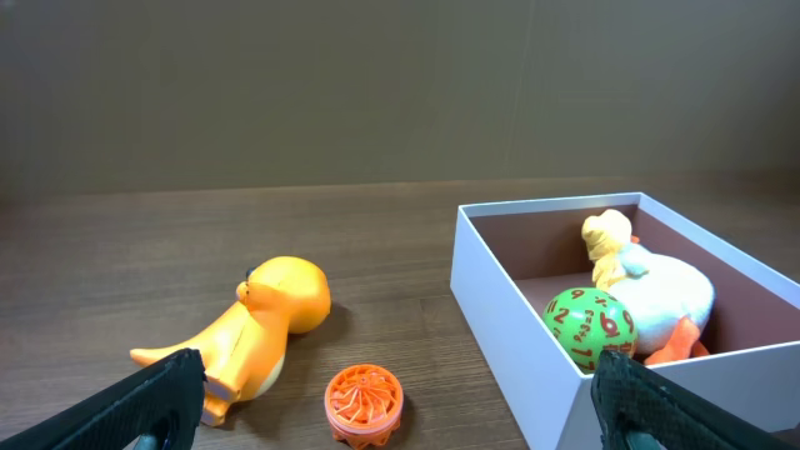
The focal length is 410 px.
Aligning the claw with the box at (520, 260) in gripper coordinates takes 11.9 cm to the right and 13.7 cm down.
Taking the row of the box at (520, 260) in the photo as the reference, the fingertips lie below it.
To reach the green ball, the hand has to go right.
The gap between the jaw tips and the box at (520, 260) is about 33.2 cm.
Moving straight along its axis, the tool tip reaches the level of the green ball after 15.3 cm.
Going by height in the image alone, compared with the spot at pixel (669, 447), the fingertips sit higher.
